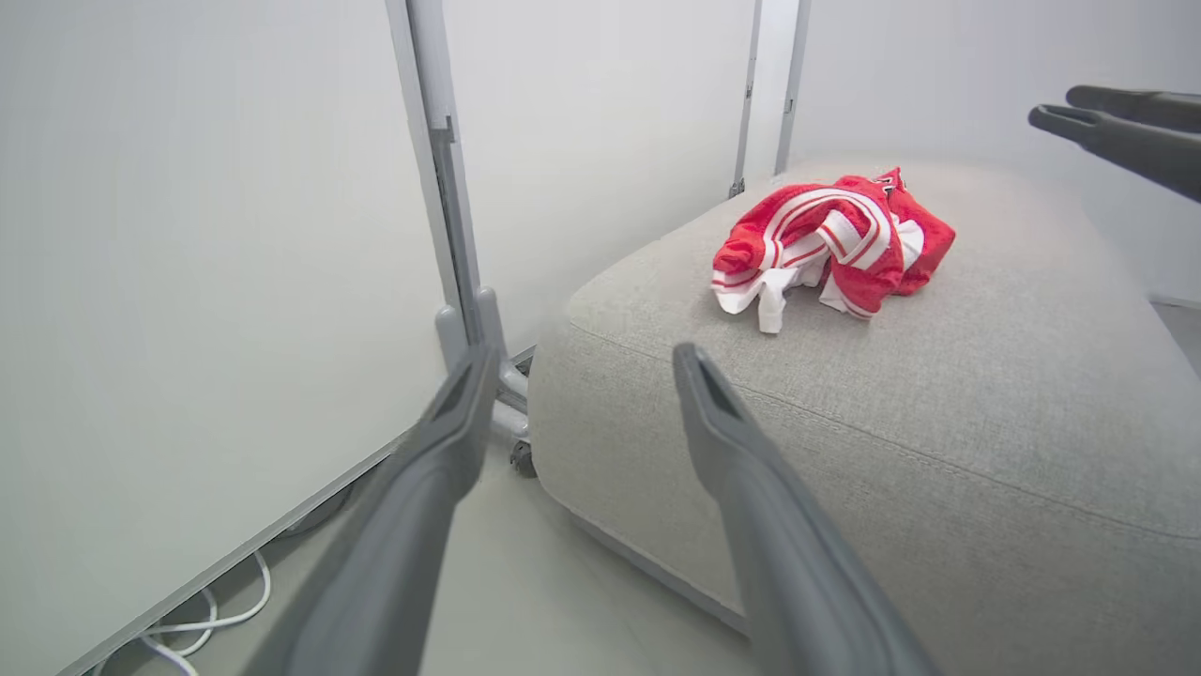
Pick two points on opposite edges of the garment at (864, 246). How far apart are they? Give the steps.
Actual size ≈ 20.9 cm
Edges: (714, 269), (954, 233)
Size in the image = √((954 - 714)² + (269 - 233)²) = 243 px
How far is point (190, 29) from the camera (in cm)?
37.9
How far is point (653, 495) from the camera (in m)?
0.415
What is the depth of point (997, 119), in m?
0.977
